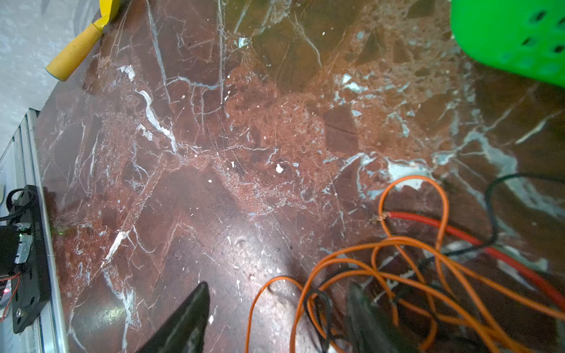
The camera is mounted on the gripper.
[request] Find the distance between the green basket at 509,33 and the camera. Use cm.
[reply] Roughly 7.7 cm.
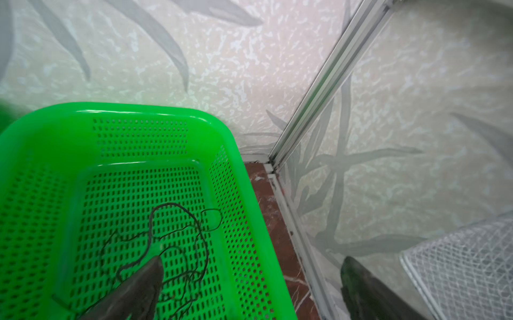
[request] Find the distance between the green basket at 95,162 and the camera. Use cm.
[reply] Roughly 28.9 cm.
